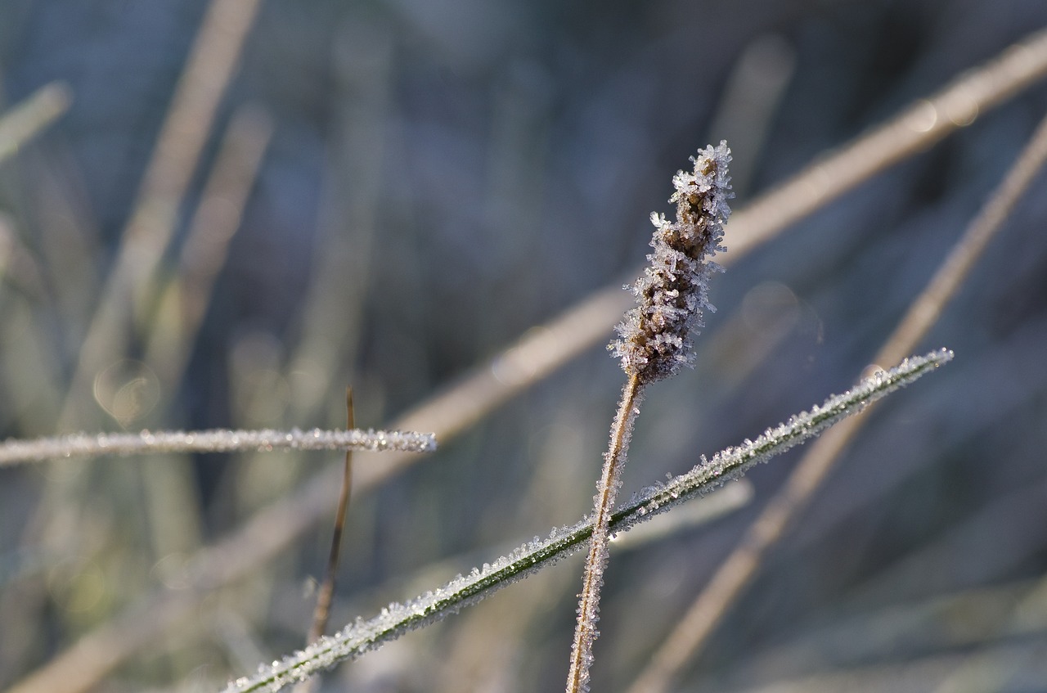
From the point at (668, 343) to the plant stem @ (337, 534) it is 4.6 cm.
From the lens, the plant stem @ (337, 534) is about 12.4 cm away.
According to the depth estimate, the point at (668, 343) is 9.6 cm from the camera.
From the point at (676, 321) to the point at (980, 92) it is 8.9 cm.
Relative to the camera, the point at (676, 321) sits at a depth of 9.6 cm.
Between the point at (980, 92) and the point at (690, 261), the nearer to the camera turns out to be the point at (690, 261).
